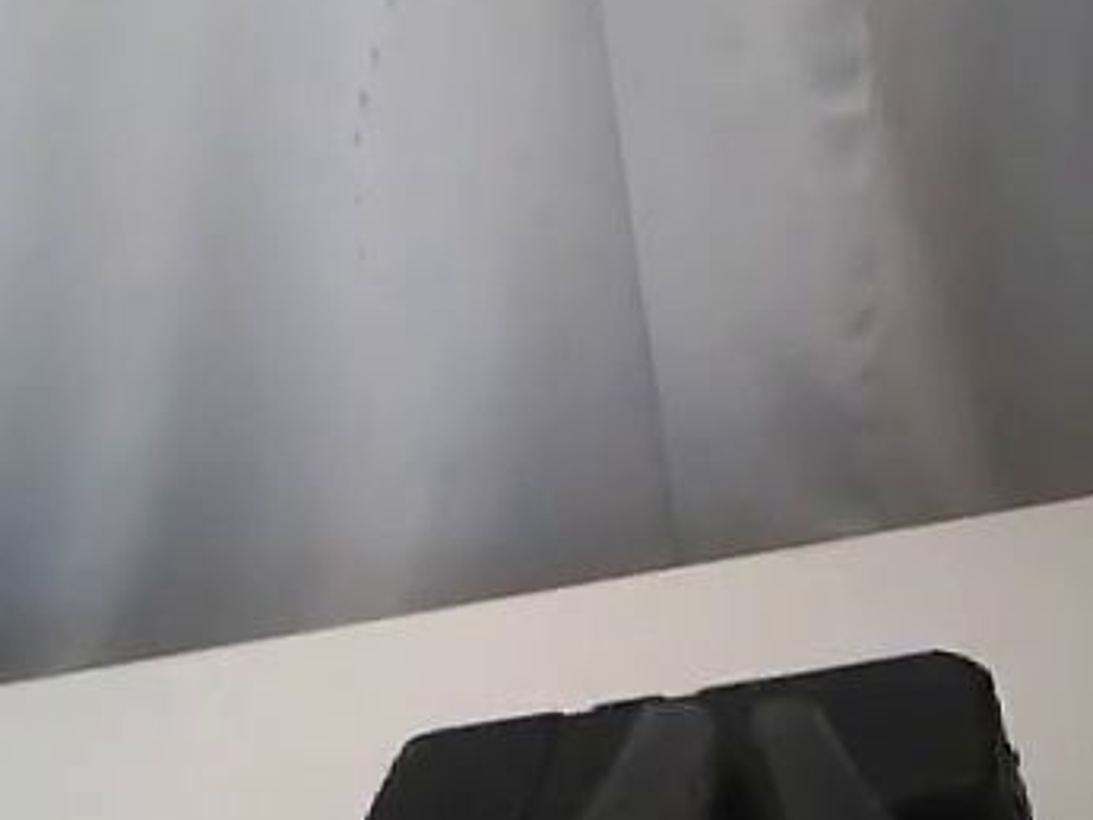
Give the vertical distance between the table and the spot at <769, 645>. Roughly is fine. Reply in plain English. It's 0.00 m up.
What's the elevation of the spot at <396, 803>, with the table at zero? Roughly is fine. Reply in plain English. Its height is 0.05 m.
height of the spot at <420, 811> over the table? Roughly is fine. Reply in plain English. It's 0.05 m up.
